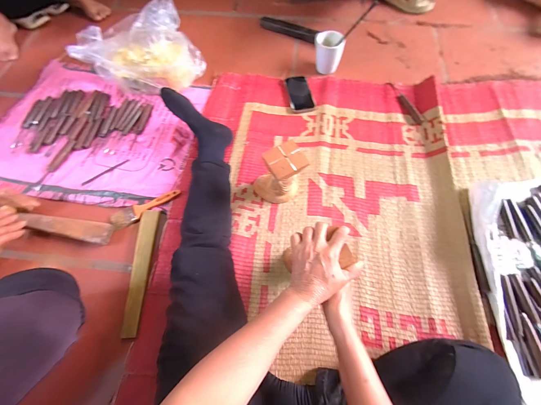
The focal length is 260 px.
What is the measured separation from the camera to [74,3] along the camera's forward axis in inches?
39.96

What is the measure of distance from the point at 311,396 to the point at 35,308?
45.8cm

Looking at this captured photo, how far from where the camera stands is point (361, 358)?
37.5 centimetres

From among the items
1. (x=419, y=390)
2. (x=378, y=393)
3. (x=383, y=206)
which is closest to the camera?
(x=378, y=393)

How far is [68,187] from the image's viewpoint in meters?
0.688

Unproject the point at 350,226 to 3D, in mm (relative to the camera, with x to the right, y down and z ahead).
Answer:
(199, 59, 639)

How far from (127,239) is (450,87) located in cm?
102.5

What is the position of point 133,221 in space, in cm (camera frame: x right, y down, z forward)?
(-34.4, 4.6, 64.5)

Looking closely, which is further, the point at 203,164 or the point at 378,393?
the point at 203,164

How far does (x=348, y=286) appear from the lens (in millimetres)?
435

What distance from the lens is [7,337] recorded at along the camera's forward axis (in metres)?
0.349

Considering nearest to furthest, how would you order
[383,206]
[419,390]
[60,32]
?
1. [419,390]
2. [383,206]
3. [60,32]

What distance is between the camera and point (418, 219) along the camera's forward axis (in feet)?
2.093

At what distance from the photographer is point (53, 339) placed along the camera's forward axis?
0.389 meters

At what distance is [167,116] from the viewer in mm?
773

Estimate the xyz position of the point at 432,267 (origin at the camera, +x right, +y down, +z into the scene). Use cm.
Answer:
(37.1, 14.8, 59.1)

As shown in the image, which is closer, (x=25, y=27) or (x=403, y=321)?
(x=403, y=321)

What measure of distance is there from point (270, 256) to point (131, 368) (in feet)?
1.169

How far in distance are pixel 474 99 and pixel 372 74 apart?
312 mm

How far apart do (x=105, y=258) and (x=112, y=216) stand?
105 millimetres

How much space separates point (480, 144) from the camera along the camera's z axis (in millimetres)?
714

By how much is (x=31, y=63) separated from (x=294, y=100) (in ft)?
3.331

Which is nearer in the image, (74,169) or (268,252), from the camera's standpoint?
(268,252)
